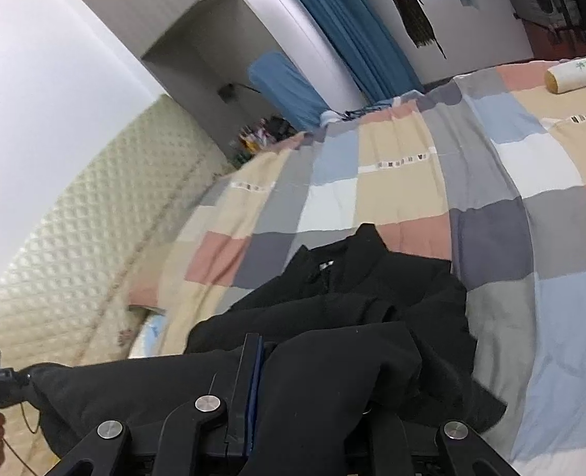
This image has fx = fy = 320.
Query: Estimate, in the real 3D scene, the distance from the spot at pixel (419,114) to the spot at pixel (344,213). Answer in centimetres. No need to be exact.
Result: 41 centimetres
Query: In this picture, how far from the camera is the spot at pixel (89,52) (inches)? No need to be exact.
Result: 43 inches
